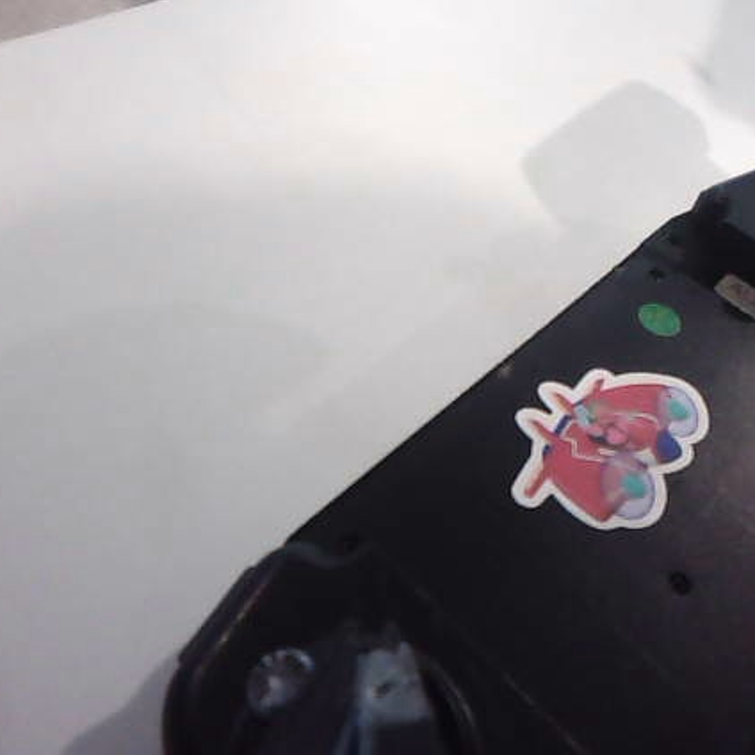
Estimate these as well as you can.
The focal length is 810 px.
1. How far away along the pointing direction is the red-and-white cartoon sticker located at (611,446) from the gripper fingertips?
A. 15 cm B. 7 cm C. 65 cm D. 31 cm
B
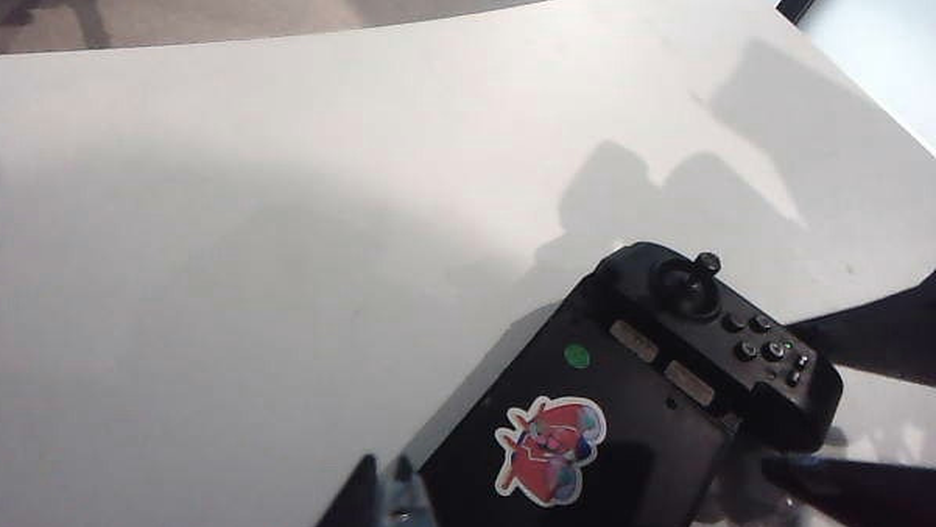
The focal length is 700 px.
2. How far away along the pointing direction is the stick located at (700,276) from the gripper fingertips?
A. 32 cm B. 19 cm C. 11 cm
B
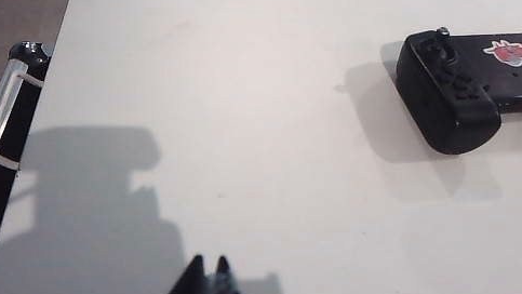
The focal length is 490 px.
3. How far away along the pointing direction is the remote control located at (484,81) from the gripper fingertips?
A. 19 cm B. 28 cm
B
